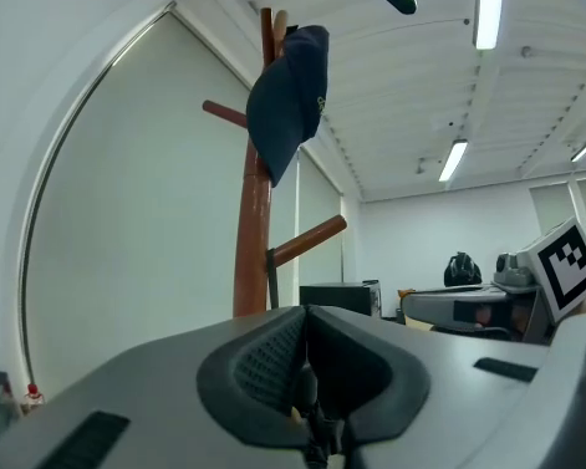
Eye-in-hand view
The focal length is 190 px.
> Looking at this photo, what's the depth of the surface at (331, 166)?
Approximately 275 cm
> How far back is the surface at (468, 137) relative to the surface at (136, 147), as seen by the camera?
Approximately 135 cm
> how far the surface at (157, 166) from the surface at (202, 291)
Approximately 69 cm
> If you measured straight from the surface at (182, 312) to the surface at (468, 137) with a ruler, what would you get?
Approximately 401 cm
